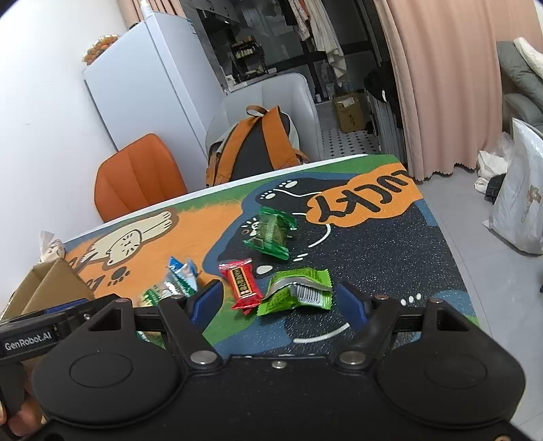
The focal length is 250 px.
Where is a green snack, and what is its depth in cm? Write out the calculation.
Pixel: (276, 224)
Edge pixels: (264, 253), (279, 210)
Size in pixels = √((279 - 264)² + (253 - 210)²) = 46 px
Physical size ≈ 4.7 cm
Depth = focal length · physical size / size in pixels = 250 · 4.7 / 46 = 25.5 cm
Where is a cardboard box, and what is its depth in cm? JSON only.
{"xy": [348, 104], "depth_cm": 242.3}
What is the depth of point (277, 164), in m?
0.680
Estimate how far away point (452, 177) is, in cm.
138.6
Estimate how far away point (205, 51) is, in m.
1.250
